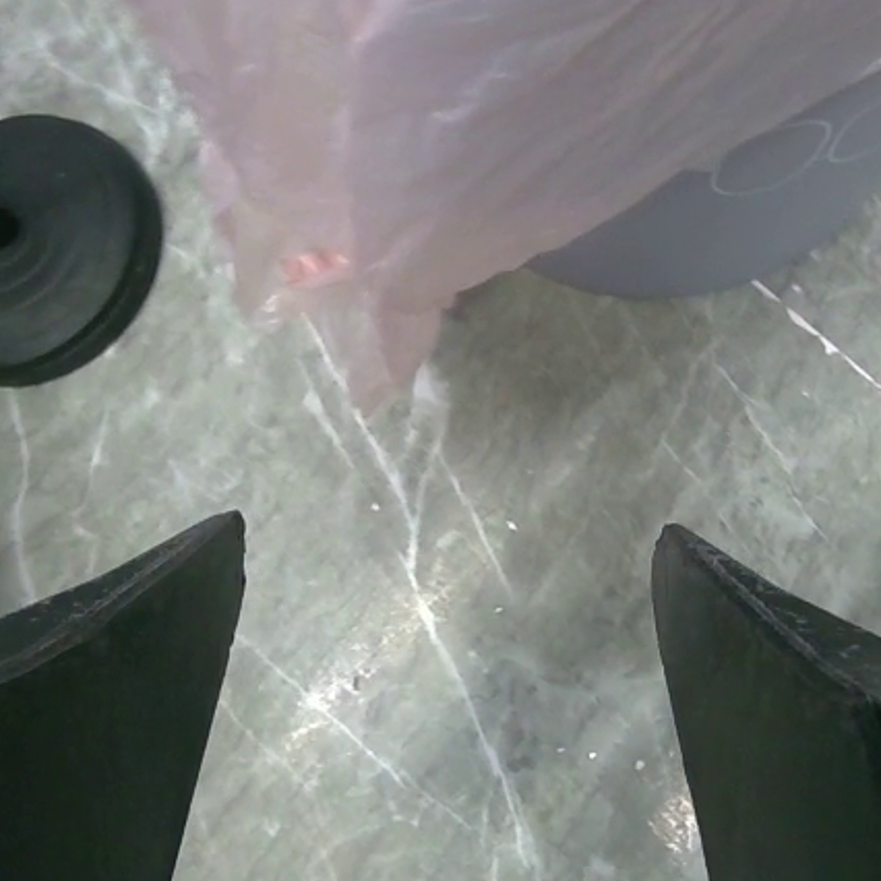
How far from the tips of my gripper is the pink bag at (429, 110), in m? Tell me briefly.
The separation between the fingertips and the pink bag at (429, 110) measures 0.074 m.

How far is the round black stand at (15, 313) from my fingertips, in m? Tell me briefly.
The round black stand at (15, 313) lies roughly 0.248 m from the fingertips.

